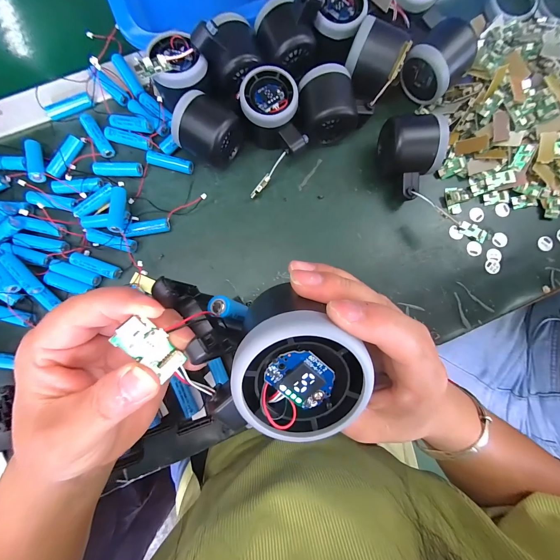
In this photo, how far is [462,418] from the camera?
178 mm

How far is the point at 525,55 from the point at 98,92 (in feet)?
1.551

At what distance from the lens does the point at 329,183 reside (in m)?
0.318

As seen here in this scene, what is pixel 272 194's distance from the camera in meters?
0.318

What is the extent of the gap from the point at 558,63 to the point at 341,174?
0.239 m

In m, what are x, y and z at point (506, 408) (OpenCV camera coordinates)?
(0.395, 0.224, 0.461)

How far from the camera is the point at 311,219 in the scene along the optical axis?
31.4 centimetres

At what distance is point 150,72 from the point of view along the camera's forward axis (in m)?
0.263

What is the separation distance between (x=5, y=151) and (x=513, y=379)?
0.788 metres

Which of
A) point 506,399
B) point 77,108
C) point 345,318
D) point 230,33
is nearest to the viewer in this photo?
point 345,318

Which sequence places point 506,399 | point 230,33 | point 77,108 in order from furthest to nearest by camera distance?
point 506,399 → point 77,108 → point 230,33

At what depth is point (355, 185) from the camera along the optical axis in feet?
1.041

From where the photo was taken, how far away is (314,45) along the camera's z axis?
0.290 meters

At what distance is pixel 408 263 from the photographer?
12.16 inches

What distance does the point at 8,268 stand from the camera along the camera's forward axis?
0.283 m

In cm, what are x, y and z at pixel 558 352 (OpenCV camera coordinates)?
(41.4, 10.7, 39.2)

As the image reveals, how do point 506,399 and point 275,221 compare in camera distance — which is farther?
point 506,399

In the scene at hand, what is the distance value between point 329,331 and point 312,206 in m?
0.237

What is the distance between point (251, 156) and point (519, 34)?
344 mm

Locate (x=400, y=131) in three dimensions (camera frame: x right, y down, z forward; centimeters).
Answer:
(11.9, -14.5, 26.5)

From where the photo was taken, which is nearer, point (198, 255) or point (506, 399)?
point (198, 255)

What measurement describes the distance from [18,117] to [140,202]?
0.173m
